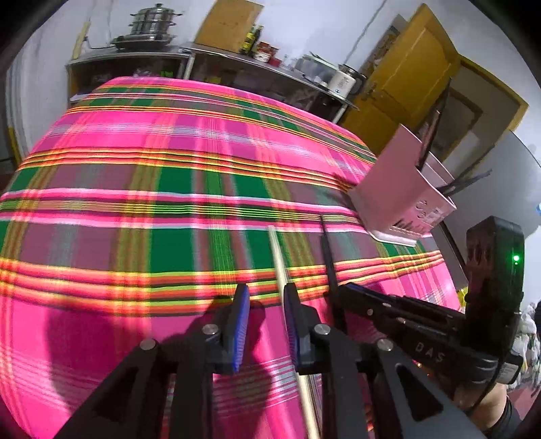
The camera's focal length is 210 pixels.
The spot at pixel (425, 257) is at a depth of 31.2 centimeters.
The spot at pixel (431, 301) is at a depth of 24.8 centimeters.
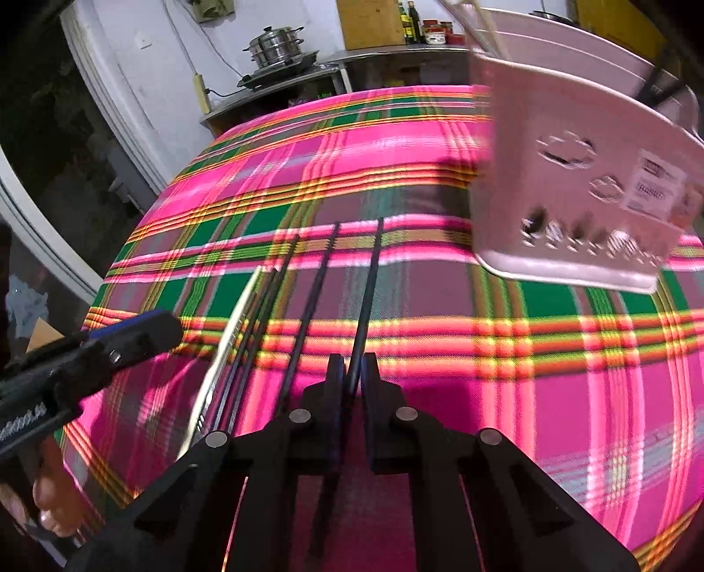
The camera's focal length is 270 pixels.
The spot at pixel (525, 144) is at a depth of 7.6 centimeters.
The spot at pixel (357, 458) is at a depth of 10.4 centimeters.
